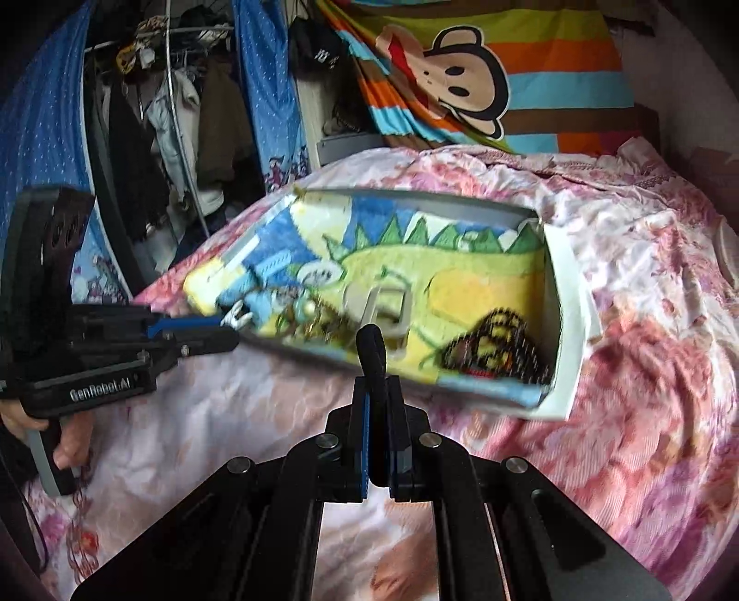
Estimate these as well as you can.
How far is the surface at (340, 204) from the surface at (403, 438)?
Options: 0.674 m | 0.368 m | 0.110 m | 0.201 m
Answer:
0.368 m
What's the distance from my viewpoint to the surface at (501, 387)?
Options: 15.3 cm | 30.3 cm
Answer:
15.3 cm
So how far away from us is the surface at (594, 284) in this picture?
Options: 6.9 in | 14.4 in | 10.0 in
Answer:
10.0 in
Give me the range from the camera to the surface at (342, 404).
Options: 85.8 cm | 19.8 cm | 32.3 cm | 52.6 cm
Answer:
19.8 cm
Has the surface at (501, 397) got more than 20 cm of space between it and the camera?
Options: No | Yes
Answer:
No
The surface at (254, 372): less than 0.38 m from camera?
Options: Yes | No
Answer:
Yes
